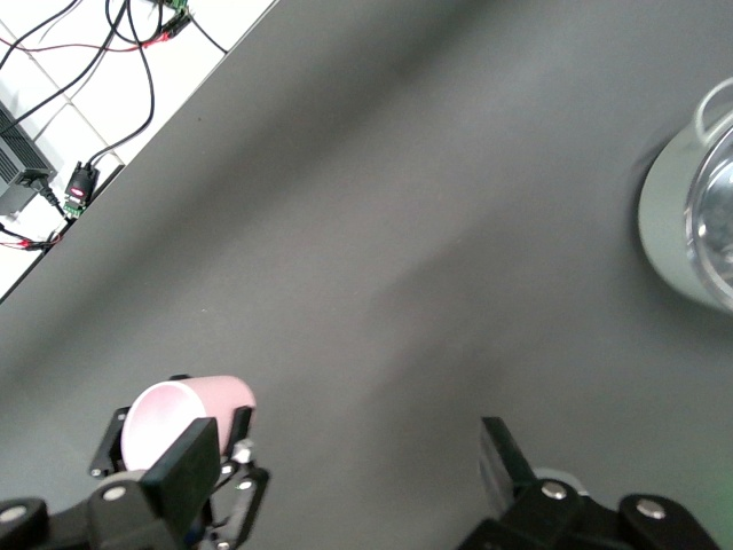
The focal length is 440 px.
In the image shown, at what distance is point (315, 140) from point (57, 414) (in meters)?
0.668

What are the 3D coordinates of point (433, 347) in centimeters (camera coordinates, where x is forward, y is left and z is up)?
(64.2, -9.2, -10.3)

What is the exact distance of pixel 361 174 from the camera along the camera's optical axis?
2.014ft

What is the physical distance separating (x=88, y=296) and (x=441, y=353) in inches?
22.81

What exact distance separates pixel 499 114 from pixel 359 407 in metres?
0.463

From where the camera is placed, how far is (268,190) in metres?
0.641

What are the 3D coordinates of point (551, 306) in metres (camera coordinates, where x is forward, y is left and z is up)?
(0.603, -0.248, -0.041)

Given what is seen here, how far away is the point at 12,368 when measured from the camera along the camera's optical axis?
781 mm

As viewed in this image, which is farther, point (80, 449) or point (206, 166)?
point (80, 449)

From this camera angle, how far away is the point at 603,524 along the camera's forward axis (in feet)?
0.327

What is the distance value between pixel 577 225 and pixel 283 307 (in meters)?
0.429

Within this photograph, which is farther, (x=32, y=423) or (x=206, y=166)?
(x=32, y=423)

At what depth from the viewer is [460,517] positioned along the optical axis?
0.684 meters

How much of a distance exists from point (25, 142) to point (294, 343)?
1.722 ft

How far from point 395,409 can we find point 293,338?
0.188m

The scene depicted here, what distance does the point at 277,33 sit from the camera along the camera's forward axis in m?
0.599

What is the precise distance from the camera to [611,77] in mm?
540

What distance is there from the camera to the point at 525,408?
2.087ft

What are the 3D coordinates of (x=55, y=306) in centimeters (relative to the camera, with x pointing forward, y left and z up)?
(74.1, 53.1, -5.0)

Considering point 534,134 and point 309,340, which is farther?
point 309,340

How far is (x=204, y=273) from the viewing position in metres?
0.682

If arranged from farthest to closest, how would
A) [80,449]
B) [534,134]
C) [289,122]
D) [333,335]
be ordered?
1. [80,449]
2. [333,335]
3. [289,122]
4. [534,134]

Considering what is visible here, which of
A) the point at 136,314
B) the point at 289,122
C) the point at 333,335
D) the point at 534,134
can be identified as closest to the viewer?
the point at 534,134
